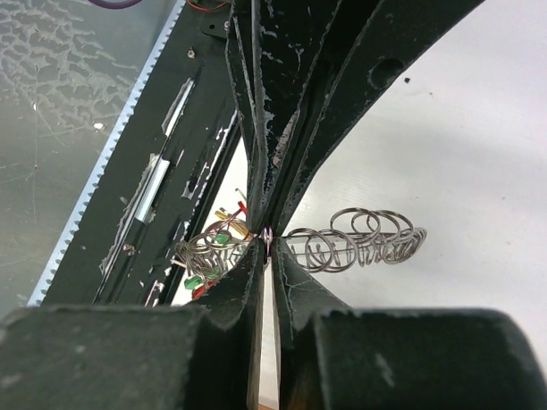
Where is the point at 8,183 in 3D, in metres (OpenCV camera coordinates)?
(-0.294, -0.024, 0.382)

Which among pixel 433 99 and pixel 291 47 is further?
pixel 433 99

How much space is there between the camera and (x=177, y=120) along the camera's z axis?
0.38 metres

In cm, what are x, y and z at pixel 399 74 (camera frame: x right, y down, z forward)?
(3.2, -3.4, 8.9)

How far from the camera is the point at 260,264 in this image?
0.368 feet

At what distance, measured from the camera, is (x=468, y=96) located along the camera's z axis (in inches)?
14.24

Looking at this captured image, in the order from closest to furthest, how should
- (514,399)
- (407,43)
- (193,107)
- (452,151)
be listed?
(514,399)
(407,43)
(452,151)
(193,107)

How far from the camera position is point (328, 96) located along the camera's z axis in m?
0.09

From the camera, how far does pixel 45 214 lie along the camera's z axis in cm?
36.9

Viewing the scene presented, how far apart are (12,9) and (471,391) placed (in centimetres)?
60.2

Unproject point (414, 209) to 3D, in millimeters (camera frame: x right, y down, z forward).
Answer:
(137, 4, 340)

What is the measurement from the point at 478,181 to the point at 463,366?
0.36 meters

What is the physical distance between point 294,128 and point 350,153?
27.0 centimetres

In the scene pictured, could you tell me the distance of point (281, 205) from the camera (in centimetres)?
12.8

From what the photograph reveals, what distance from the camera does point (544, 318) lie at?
306 millimetres

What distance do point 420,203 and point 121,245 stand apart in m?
0.30

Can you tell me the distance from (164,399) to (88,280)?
368 millimetres

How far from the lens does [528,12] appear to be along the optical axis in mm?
378

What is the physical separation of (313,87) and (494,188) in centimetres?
31.7

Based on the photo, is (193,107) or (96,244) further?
(193,107)

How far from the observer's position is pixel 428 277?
0.32m

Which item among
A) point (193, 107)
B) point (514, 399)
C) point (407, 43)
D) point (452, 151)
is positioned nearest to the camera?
point (514, 399)

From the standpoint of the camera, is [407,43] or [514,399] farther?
[407,43]
